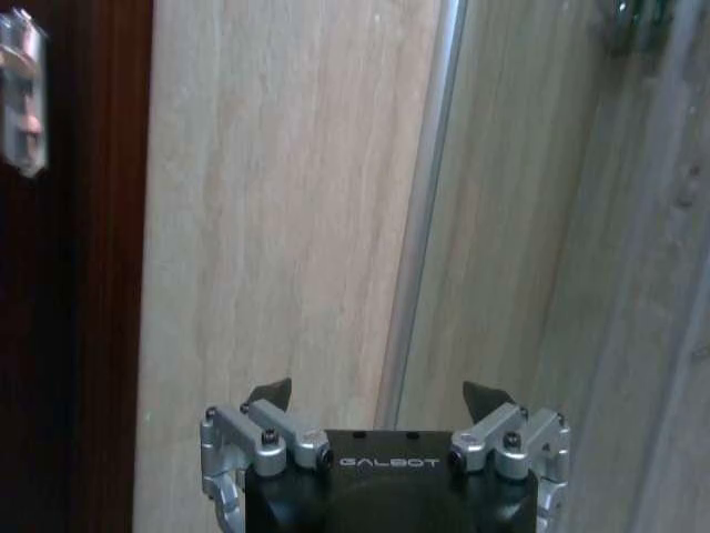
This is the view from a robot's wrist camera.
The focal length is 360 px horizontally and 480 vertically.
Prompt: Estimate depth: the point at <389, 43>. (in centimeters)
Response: 66.5

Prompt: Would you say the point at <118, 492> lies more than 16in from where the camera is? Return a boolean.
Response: true

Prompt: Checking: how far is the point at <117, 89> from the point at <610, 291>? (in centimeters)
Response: 69.1

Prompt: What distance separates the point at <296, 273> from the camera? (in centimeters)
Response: 63.8

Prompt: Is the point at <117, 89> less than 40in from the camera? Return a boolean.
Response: true

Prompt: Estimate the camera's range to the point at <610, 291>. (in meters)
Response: 0.525

